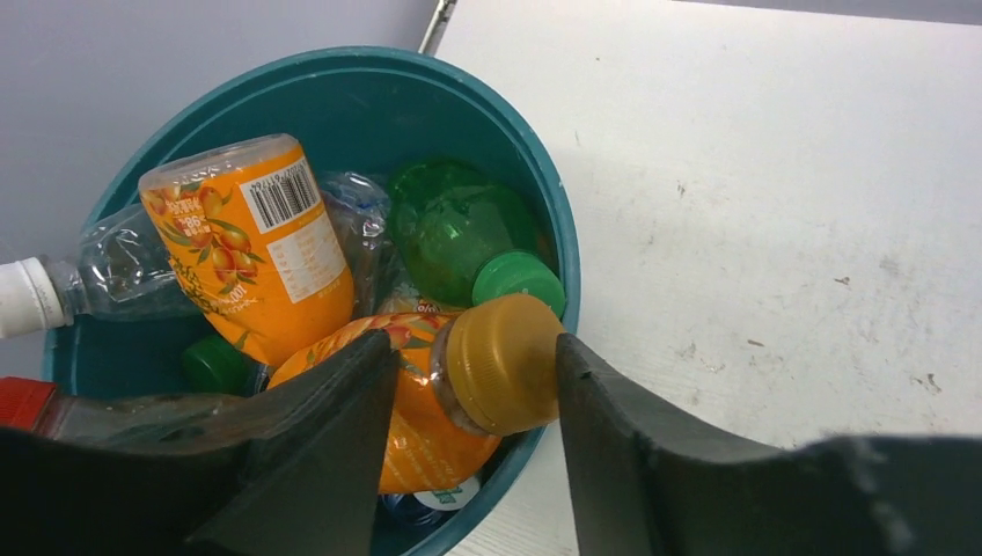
Query: In the direction the gripper is pointing, how far off is the green bottle? Tell me briefly.
Result: Still 74 mm.
Query: does the tool need to go right to center on the teal bin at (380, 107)
(yes/no)
Result: No.
Query: In order to align with the green bottle, should the arm translate left or right? Tell me briefly.
Result: Looks like left.
